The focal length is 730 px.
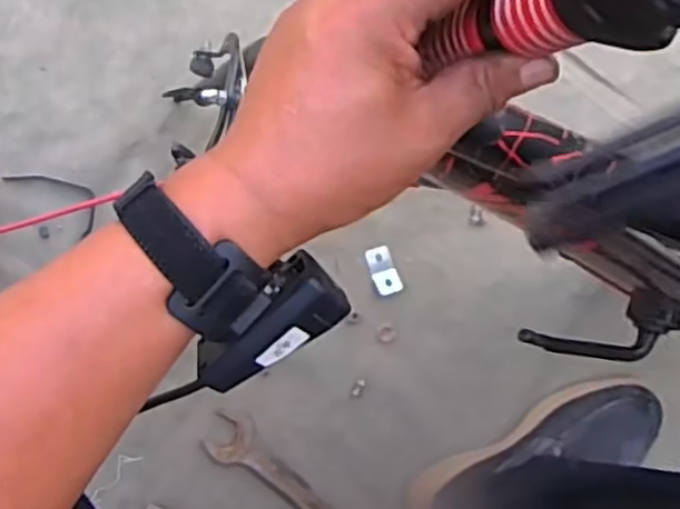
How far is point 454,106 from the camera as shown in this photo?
291mm

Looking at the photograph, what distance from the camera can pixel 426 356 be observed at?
2.748ft

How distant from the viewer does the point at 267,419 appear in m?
0.789

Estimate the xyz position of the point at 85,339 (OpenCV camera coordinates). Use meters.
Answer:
(-0.093, 0.032, 0.252)

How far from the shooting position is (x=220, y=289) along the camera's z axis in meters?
0.273

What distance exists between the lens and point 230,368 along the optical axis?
320 mm

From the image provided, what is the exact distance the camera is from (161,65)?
0.772 metres

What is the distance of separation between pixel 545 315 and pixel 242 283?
0.626 meters

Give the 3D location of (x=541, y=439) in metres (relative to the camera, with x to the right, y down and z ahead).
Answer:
(0.187, 0.186, 0.808)

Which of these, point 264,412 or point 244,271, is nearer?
point 244,271

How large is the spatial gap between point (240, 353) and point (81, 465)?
0.084 m

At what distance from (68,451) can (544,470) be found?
550 millimetres

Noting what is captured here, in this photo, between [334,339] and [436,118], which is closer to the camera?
[436,118]

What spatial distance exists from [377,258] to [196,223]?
1.896 ft

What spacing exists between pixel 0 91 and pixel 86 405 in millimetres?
601

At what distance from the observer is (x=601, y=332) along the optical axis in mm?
854

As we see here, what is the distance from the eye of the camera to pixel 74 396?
0.826 feet

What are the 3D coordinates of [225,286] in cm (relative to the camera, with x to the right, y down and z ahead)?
(-4.4, 1.2, 27.3)

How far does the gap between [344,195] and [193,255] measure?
0.200 ft

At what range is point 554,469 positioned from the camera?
718 millimetres
